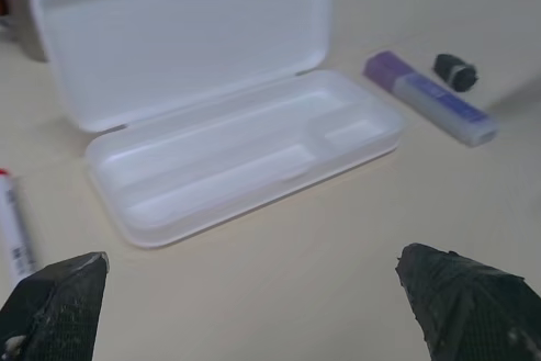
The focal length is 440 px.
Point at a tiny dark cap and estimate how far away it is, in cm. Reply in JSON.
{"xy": [455, 71], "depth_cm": 35.5}
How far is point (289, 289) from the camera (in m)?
0.221
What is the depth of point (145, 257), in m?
0.240
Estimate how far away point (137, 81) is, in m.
0.296
